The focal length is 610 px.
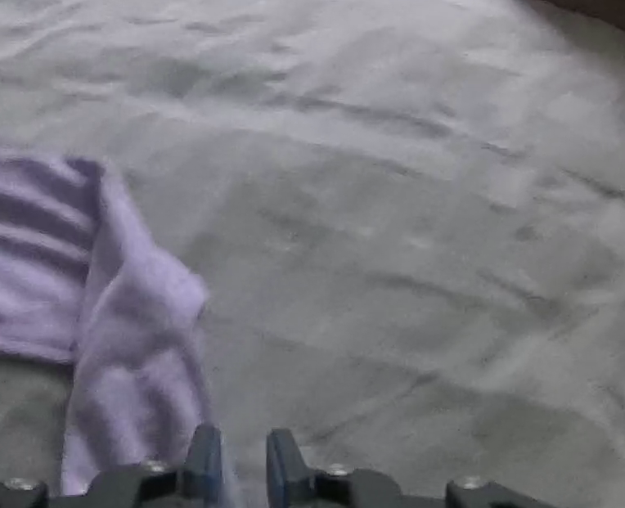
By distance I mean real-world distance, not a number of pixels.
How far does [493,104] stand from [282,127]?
15.8 centimetres

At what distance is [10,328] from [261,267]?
10.1 centimetres

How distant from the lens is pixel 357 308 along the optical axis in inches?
9.38

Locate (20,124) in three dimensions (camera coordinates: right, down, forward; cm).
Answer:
(-15.3, -7.1, 29.2)

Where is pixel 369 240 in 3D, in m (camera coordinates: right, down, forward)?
(0.025, -0.006, 0.269)

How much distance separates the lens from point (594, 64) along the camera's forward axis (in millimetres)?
509

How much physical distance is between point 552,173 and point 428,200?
3.95 inches

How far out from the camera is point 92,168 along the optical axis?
0.877 ft

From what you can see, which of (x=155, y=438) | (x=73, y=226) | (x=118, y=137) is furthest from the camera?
(x=118, y=137)

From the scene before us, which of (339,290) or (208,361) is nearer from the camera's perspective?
(208,361)

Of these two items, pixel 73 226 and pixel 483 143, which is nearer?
pixel 73 226

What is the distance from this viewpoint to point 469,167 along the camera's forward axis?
0.328m

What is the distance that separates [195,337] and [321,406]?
50 millimetres

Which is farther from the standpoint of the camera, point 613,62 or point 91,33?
point 613,62

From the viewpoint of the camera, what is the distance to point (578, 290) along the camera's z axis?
27.2 centimetres

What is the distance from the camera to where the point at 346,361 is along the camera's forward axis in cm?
21.9

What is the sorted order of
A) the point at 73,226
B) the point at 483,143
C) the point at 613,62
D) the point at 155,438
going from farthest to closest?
the point at 613,62 > the point at 483,143 > the point at 73,226 > the point at 155,438

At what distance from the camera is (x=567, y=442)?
0.684 feet

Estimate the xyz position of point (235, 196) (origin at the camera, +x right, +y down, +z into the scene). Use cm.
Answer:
(-3.5, -2.6, 27.6)

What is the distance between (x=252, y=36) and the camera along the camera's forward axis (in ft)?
1.340

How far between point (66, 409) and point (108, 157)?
0.476 ft

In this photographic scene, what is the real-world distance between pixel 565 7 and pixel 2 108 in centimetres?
62.5

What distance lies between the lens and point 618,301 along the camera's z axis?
0.893 feet
